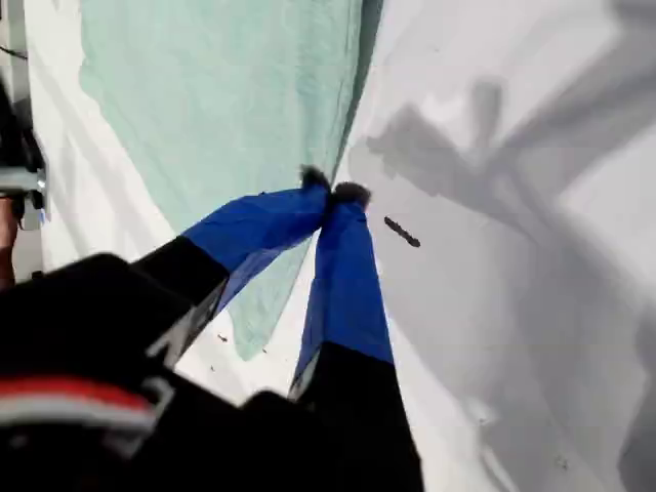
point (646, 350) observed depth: 140 millimeters
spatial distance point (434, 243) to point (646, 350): 73 millimeters
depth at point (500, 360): 176 millimeters
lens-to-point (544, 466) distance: 172 millimeters
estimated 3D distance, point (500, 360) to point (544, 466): 38 millimeters
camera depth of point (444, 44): 164 millimeters
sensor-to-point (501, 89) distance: 154 millimeters
